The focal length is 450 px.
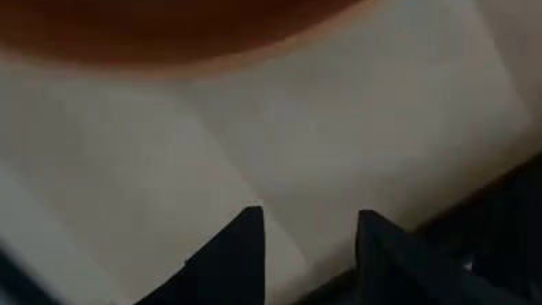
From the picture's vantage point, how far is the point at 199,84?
204 millimetres

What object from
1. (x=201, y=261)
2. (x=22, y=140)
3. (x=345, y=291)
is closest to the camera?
(x=201, y=261)

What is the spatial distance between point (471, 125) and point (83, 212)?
196mm

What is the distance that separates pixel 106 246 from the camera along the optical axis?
0.23m

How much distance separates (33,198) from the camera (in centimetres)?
21.6

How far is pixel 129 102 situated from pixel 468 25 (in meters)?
0.16

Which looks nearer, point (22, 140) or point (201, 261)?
point (201, 261)

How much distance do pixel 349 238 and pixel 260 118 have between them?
0.263ft

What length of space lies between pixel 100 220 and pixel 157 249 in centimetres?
3.2

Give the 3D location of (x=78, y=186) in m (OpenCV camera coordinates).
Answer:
(-0.094, 0.016, 0.215)

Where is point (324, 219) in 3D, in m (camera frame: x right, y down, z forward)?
(0.028, 0.035, 0.232)

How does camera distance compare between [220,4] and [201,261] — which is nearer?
[201,261]

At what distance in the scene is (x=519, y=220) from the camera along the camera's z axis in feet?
0.70

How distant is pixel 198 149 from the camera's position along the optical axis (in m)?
0.21

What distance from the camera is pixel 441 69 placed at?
0.21 meters

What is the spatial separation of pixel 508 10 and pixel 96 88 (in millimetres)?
188

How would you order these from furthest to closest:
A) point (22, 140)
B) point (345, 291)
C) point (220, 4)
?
point (345, 291), point (22, 140), point (220, 4)

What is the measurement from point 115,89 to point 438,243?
175mm

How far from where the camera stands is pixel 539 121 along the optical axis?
21.8cm

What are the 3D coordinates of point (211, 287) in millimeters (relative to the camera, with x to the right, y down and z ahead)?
(-9, 20, 67)

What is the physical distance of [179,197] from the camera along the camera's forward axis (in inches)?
8.78

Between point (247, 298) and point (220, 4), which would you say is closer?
point (247, 298)

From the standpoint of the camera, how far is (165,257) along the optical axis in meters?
0.23
